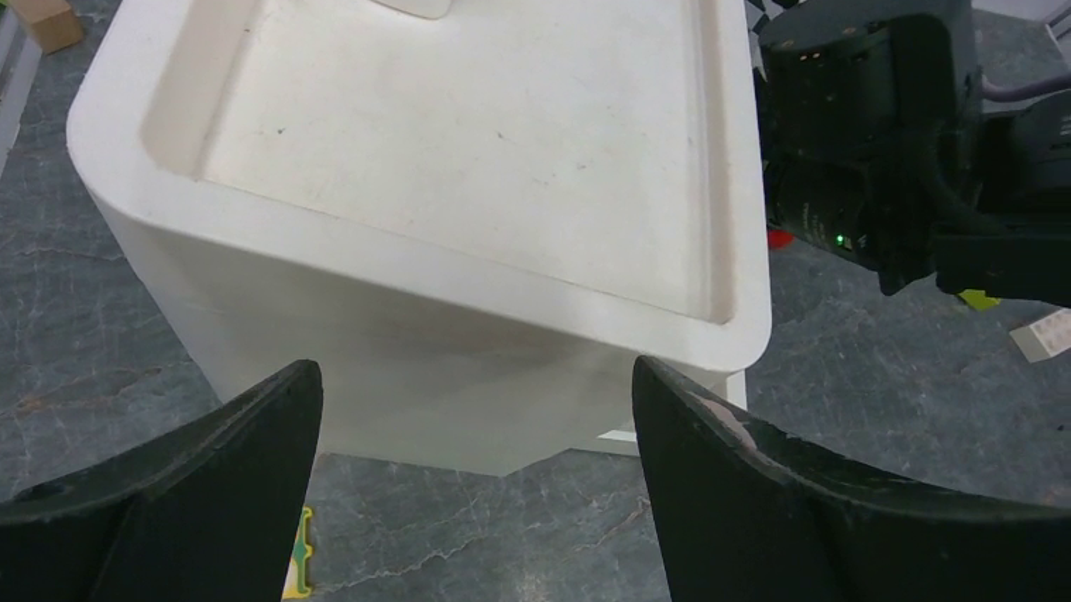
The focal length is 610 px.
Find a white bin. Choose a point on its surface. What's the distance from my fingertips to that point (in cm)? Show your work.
Where the fingertips would meet: at (474, 372), depth ≈ 14.9 cm
White bin: at (436, 203), depth ≈ 18.8 cm
Forward = object depth - fingertip depth = 18.8 - 14.9 = 3.9 cm
Right of the fingertips ≈ -1.2 cm
Down from the fingertips ≈ -4.7 cm
Total distance = √(forward² + right² + down²) = √(3.9² + (-1.2)² + (-4.7)²) = 6.2 cm
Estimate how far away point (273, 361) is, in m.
0.214
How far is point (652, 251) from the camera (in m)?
0.201
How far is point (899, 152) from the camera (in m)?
0.248
